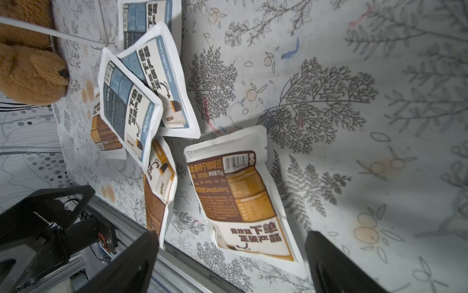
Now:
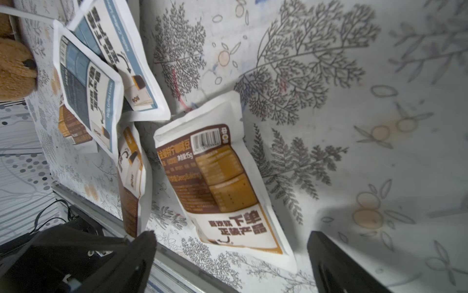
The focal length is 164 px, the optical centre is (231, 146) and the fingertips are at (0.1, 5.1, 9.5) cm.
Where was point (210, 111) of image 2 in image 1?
[240, 138]
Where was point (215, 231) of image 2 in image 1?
[235, 238]
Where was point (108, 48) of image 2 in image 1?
[152, 77]
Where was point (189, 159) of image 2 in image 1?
[219, 175]
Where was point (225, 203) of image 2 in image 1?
[248, 214]
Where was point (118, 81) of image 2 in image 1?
[158, 104]
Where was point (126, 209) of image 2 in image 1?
[152, 213]
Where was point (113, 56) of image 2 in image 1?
[156, 83]
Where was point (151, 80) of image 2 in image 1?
[187, 105]
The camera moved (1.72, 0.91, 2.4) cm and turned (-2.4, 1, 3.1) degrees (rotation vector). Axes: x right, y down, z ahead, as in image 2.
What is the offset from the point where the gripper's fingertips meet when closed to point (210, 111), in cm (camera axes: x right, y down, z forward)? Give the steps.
Same point in image 1: (240, 138)
Lens distortion: small
With the camera's turn undone = (240, 138) rotated by (2.4, -1, -3.1) degrees = (237, 131)
Disparity in x = 237 − 210 = 27 px
Pixels from centre = 237 − 231 = 6 px
Depth = (focal length × move right − pixels from centre × move ahead) ÷ disparity = (164 × 1.72 − 6 × 2.4) ÷ 27 = (282.08 − 14.4) ÷ 27 = 267.68 ÷ 27 = 9.9 cm
Right of the camera = (x − centre x) × depth ÷ focal length = (210 − 231) × 9.9 ÷ 164 = -1.3 cm
Down from the camera = (y − centre y) × depth ÷ focal length = (111 − 146) × 9.9 ÷ 164 = -2.1 cm
From the fingertips = (right, down, depth) − fingertips = (-1.3, -2.1, 9.9) − (0.1, 5.1, 9.5) = (-1.4, -7.2, 0.4) cm
Between the fingers? no
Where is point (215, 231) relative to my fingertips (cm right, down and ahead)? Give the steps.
Same point in image 1: (235, 238)
Lens distortion: small
With the camera's turn undone = (235, 238) rotated by (2.4, -1, -3.1) degrees = (237, 229)
Disparity in x = 237 − 215 = 22 px
Pixels from centre = 237 − 231 = 6 px
Depth = (focal length × move right − pixels from centre × move ahead) ÷ disparity = (164 × 1.72 − 6 × 2.4) ÷ 22 = (282.08 − 14.4) ÷ 22 = 267.68 ÷ 22 = 12.2 cm
Right of the camera ≈ -1.2 cm
Down from the camera ≈ 5.9 cm
From the fingertips = (right, down, depth) − fingertips = (-1.2, 5.9, 12.2) − (0.1, 5.1, 9.5) = (-1.3, 0.8, 2.7) cm
Between the fingers? no
